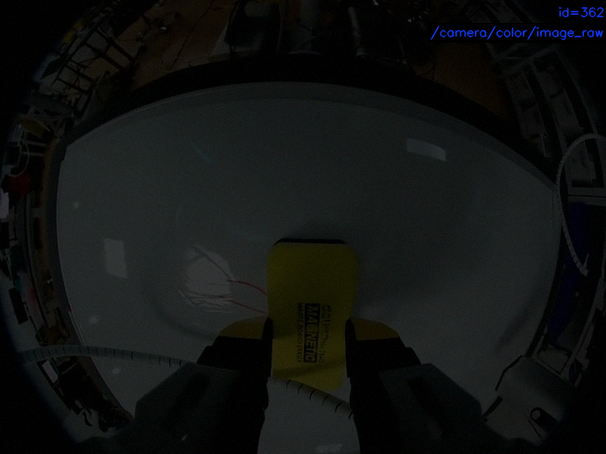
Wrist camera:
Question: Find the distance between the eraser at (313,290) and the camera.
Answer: Depth: 105mm.

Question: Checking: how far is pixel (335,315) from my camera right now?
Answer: Estimated at 104mm.

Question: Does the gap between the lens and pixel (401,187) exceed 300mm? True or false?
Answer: False.

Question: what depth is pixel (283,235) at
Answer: Depth: 131mm.

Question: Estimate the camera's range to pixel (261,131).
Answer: Roughly 126mm.

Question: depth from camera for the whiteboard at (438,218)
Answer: About 128mm.

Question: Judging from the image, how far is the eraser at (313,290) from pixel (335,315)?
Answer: About 20mm, straight-line.

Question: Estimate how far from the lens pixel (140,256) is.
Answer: The camera is 134mm from pixel (140,256).

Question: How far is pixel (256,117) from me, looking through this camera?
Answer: It's roughly 125mm from the lens.

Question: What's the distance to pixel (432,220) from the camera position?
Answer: About 128mm.

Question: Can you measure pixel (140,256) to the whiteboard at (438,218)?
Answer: They're about 247mm apart.

